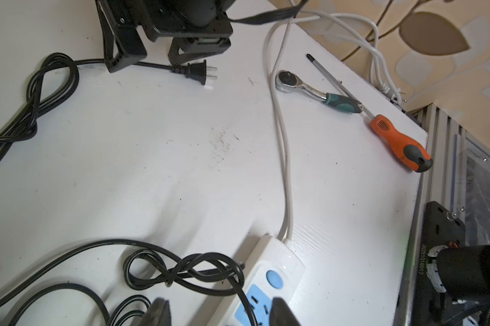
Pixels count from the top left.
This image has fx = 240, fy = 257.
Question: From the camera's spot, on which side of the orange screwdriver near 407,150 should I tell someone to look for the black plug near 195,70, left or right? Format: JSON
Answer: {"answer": "left"}

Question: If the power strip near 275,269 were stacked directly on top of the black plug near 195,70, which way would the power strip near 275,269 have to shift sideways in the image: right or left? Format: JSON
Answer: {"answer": "left"}

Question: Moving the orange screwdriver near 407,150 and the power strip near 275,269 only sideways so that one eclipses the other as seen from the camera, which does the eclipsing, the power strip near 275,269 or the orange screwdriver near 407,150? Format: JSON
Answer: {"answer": "the power strip"}

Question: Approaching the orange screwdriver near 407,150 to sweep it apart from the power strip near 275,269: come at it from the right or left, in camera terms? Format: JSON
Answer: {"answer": "left"}

